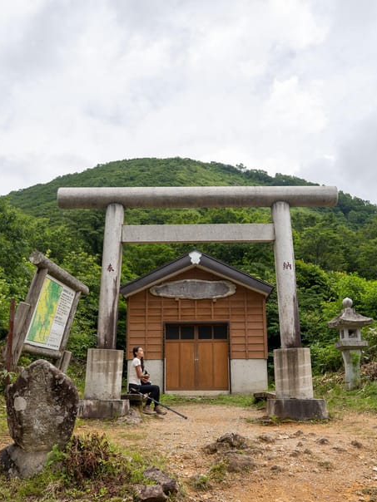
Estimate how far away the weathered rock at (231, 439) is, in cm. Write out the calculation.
Edge pixels: (220, 436), (247, 445)
Real size: about 34.6 cm
Size in the image = sqrt((247 - 220)^2 + (445 - 436)^2) = 28 px
Focal length: about 490 px
Depth = focal length * real size / size in the image = 490 * 34.6 / 28 = 605.5 cm
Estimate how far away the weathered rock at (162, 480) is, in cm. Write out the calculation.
Edge pixels: (146, 468), (178, 491)
Real size: about 33.2 cm
Size in the image = sqrt((178 - 146)^2 + (491 - 468)^2) = 39 px
Depth = focal length * real size / size in the image = 490 * 33.2 / 39 = 417.1 cm
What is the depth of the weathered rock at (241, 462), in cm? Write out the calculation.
Edge pixels: (223, 462), (255, 462)
Real size: about 33.5 cm
Size in the image = 255 - 223 = 32 px
Depth = focal length * real size / size in the image = 490 * 33.5 / 32 = 513.0 cm
